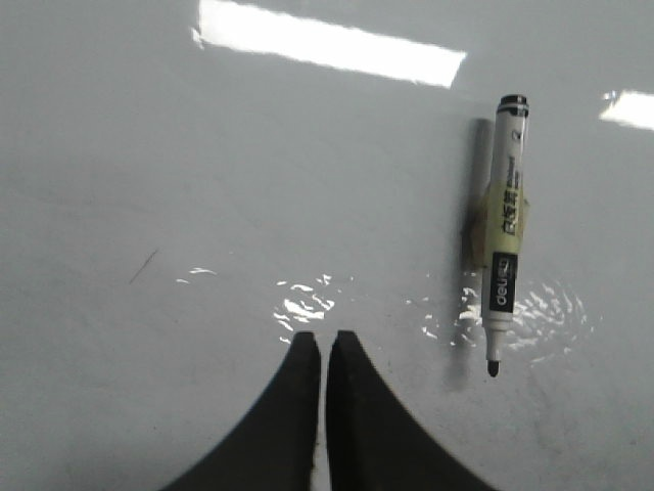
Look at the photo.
Distance from the end of the fingers to the marker at 505,220, please. Measure in inches. Answer: around 6 inches
